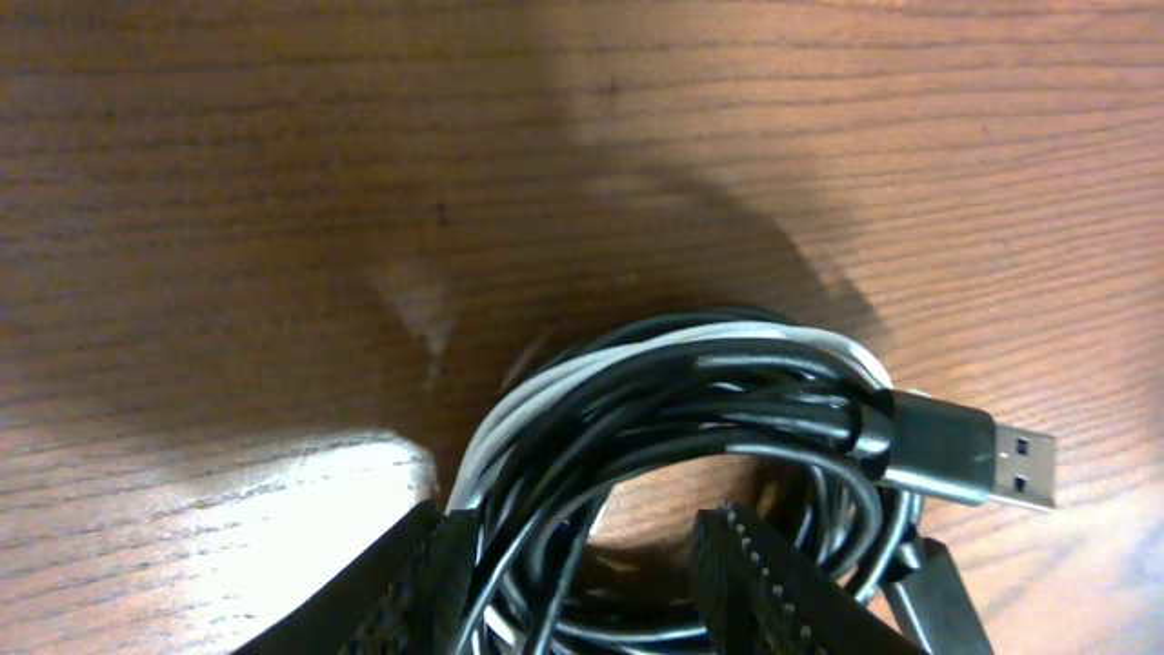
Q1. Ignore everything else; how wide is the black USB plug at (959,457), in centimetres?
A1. The black USB plug at (959,457): about 1.7 centimetres.

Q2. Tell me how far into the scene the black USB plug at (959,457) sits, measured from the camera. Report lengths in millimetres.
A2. Close to 107 millimetres.

